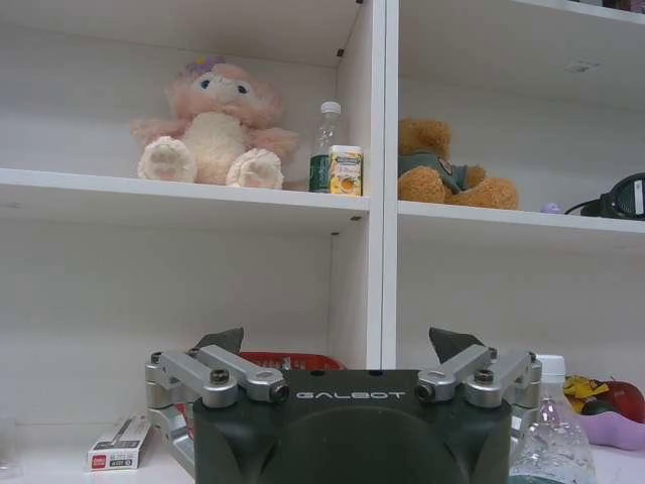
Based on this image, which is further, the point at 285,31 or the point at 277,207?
the point at 285,31

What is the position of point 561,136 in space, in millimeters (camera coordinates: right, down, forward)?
(539, -239, 863)

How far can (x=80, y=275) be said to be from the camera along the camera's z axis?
0.659 metres

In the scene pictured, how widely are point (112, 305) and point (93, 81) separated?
15.76 inches

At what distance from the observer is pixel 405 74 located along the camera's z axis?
793mm

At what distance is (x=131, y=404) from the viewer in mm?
647

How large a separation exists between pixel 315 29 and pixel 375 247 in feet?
1.373

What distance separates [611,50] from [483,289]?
48.5cm

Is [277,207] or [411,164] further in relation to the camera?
[411,164]

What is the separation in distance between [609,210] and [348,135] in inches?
18.92

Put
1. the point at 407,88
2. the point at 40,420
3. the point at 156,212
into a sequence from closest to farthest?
the point at 156,212, the point at 40,420, the point at 407,88

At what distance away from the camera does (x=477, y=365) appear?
137mm

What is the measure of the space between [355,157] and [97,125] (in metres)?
0.473

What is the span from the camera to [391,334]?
1.623 feet

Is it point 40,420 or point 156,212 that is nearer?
point 156,212

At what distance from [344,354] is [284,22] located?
55.2cm

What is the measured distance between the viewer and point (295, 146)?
2.081 feet

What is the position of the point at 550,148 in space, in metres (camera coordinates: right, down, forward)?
(0.509, -0.210, 0.854)

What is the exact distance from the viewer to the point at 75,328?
64.7 cm

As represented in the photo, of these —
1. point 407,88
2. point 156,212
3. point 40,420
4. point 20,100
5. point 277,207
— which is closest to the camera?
point 277,207

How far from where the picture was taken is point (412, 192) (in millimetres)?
541

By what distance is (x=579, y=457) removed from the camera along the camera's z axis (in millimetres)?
268

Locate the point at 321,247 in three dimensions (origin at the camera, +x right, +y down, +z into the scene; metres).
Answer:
(0.009, 0.005, 0.739)
